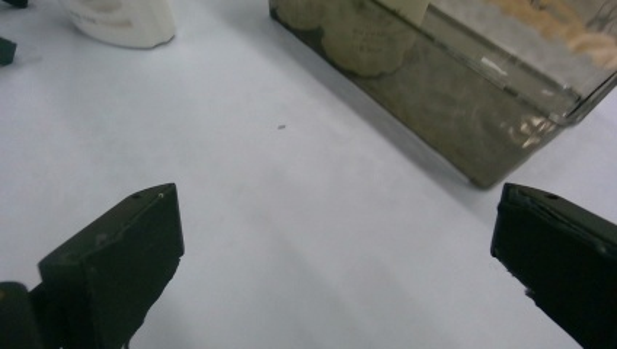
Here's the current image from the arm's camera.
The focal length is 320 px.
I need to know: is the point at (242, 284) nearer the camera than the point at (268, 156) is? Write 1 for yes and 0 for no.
1

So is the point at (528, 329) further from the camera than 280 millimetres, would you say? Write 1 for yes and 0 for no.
0

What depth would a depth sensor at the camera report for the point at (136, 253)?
66 millimetres

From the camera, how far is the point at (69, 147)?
228 millimetres

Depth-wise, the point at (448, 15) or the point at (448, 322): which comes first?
the point at (448, 322)

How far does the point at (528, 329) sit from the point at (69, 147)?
322 millimetres

